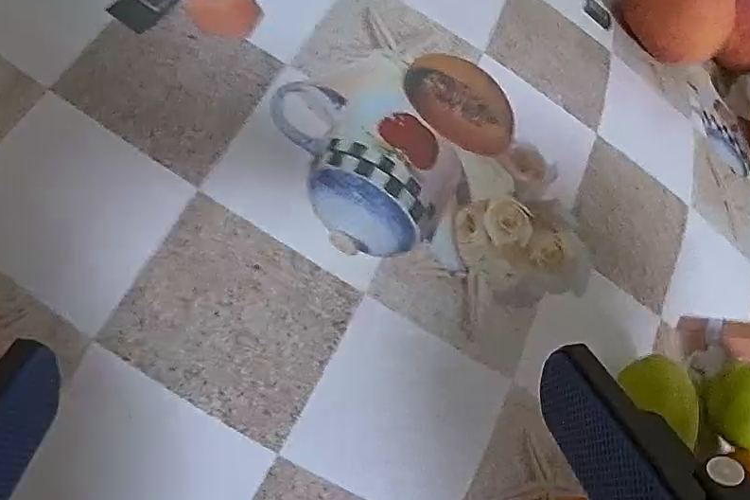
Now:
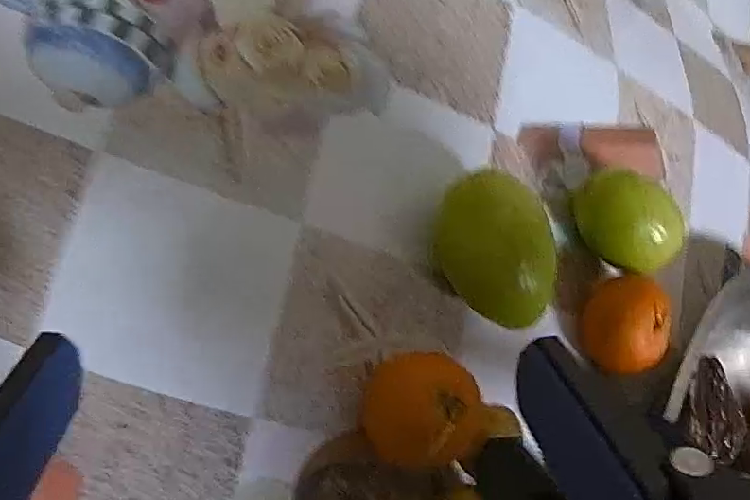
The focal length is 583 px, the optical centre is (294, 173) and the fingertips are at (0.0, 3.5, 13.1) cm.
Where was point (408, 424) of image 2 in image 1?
out of view
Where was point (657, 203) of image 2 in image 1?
out of view
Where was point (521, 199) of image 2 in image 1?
[682, 384]
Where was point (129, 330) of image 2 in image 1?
[362, 450]
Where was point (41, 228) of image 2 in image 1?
[305, 351]
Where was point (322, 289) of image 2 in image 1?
[517, 437]
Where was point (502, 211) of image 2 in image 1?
[672, 394]
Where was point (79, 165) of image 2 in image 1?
[346, 302]
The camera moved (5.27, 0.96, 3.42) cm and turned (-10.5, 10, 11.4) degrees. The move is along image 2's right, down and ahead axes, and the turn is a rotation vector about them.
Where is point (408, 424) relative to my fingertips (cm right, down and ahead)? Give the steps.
Same point in image 1: out of view, so can't triangulate
Depth by eye ~ 15.0 cm
Right of the camera ~ 3.2 cm
Down from the camera ~ 7.0 cm
Offset = (right, down, depth) - fingertips = (3.2, 7.0, 15.0) - (0.0, 3.5, 13.1) = (3.2, 3.5, 1.9) cm
Between the fingers? no
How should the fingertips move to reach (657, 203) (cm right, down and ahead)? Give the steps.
Same point in image 1: out of view, so can't triangulate
Depth by eye ~ 19.7 cm
Right of the camera ~ 14.3 cm
Down from the camera ~ 1.1 cm
Offset = (right, down, depth) - fingertips = (14.3, 1.1, 19.7) - (0.0, 3.5, 13.1) = (14.3, -2.4, 6.6) cm
Between the fingers? no
